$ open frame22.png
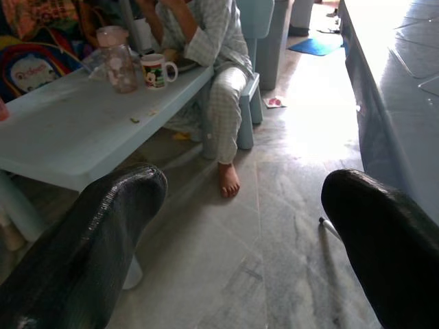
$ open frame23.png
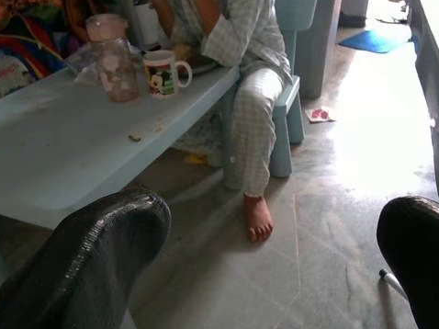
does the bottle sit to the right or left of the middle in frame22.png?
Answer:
left
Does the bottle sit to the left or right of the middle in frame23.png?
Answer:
left
